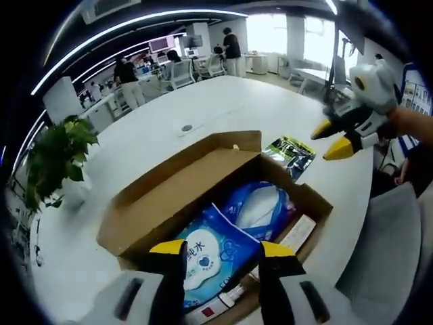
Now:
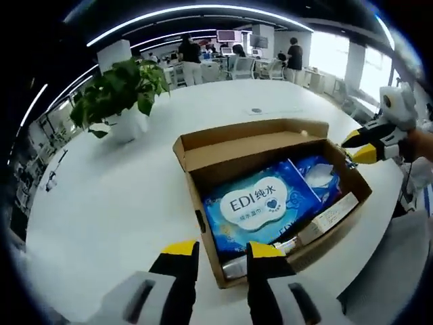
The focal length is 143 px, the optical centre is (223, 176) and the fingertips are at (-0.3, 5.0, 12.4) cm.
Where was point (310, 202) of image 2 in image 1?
[247, 248]
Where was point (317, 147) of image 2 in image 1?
[252, 168]
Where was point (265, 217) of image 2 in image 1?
[202, 276]
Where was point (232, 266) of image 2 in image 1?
[188, 319]
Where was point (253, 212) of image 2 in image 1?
[189, 273]
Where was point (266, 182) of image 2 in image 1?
[194, 238]
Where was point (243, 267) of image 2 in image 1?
[197, 319]
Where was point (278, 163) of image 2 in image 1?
[202, 212]
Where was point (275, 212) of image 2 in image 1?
[210, 270]
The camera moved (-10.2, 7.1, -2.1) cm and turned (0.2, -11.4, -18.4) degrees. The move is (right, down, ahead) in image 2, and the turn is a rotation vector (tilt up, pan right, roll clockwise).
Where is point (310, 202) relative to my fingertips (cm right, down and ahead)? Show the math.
In image 1: (247, 248)
Lens distortion: too large to triangulate
Depth by eye ≈ 19.0 cm
Right of the camera ≈ 13.6 cm
Down from the camera ≈ 4.0 cm
Offset = (right, down, depth) - fingertips = (13.6, 4.0, 19.0) - (-0.3, 5.0, 12.4) = (13.9, -1.0, 6.6) cm
Would closing now pinch that exact spot? no
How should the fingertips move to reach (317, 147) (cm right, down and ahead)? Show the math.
In image 1: (252, 168)
Lens distortion: too large to triangulate
Depth by eye ≈ 24.8 cm
Right of the camera ≈ 19.8 cm
Down from the camera ≈ -5.9 cm
Offset = (right, down, depth) - fingertips = (19.8, -5.9, 24.8) - (-0.3, 5.0, 12.4) = (20.1, -10.9, 12.4) cm
Would closing now pinch that exact spot? no
